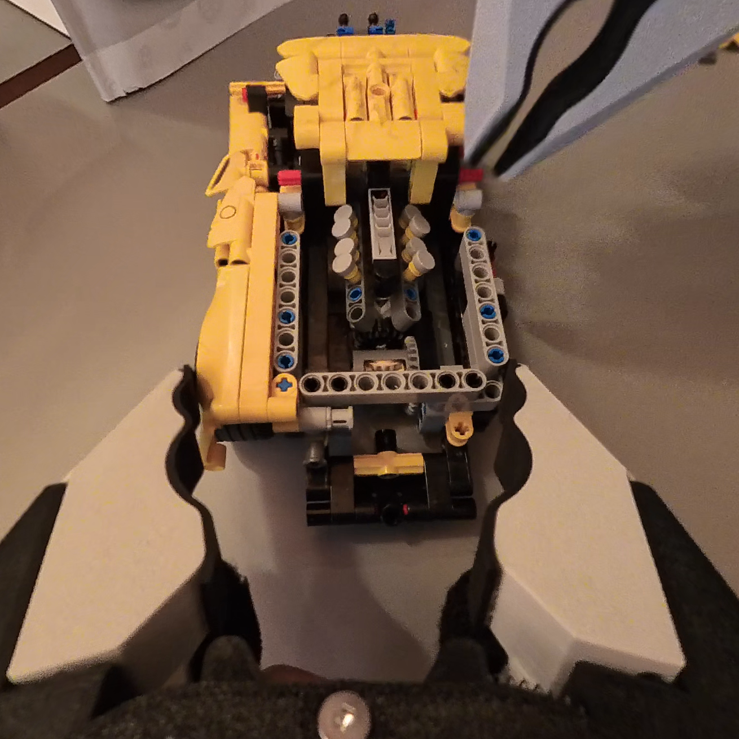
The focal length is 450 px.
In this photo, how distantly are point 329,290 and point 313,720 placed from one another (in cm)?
14.0

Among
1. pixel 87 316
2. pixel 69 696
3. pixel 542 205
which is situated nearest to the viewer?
pixel 69 696

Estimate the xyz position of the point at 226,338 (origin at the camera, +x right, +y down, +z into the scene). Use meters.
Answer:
(-0.043, -0.009, 0.137)

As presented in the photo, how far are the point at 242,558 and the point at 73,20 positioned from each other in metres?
0.272

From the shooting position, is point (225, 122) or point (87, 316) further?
point (225, 122)

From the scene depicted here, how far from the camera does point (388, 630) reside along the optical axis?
0.471 feet

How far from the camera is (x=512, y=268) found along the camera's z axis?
211 mm

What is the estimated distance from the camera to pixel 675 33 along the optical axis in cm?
10.4

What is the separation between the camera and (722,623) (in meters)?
0.062

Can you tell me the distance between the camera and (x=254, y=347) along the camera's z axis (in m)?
0.136

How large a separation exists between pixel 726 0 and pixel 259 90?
148mm

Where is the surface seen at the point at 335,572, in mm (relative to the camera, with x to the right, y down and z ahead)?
(-12, 71, 152)

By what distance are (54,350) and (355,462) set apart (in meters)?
0.145

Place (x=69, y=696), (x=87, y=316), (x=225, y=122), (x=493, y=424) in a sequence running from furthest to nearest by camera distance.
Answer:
(x=225, y=122) > (x=87, y=316) > (x=493, y=424) > (x=69, y=696)

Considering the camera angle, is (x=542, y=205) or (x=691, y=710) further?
(x=542, y=205)

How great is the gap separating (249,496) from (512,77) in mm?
149

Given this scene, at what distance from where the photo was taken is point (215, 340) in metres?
0.138

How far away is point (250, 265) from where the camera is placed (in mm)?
149

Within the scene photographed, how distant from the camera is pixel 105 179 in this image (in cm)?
24.2

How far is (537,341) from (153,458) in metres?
0.157

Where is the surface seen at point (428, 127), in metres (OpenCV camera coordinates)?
(0.018, -0.075, 0.149)

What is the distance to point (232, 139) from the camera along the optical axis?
17.9cm
